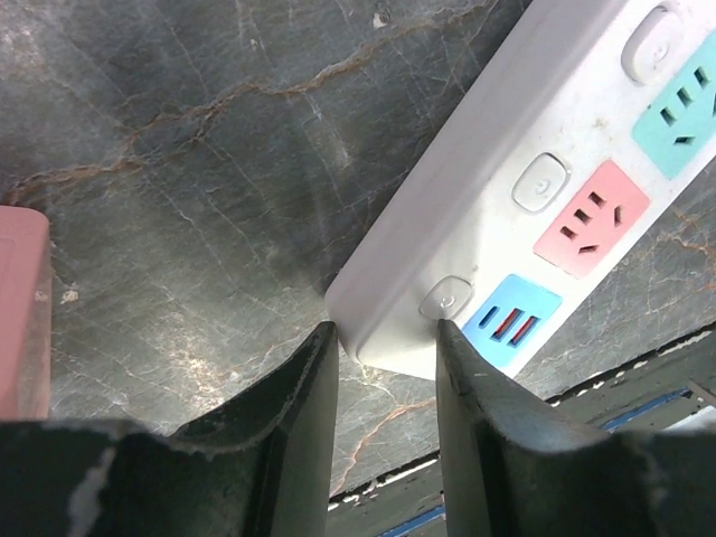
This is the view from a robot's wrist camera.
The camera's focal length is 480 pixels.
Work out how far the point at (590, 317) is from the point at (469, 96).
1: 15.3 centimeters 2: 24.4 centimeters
1
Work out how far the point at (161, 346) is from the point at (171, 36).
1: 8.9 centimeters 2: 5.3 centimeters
1
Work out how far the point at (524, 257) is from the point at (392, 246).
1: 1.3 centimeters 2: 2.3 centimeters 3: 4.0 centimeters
3
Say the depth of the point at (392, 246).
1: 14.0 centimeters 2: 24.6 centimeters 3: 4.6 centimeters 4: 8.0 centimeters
1
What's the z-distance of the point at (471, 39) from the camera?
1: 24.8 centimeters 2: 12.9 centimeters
2
